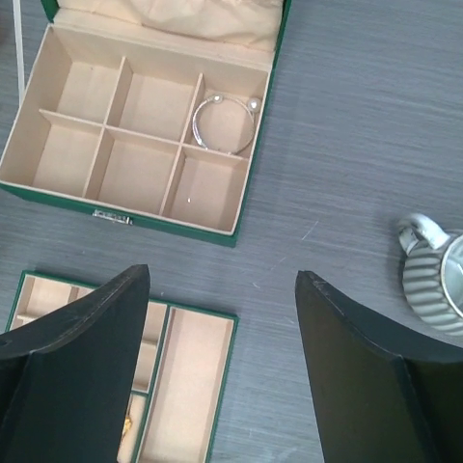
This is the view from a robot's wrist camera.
The side of the gripper that the box at [185, 347] is on is the left.
For the fingertips to be even with the box at [185, 347], the arm must advance 69 mm.
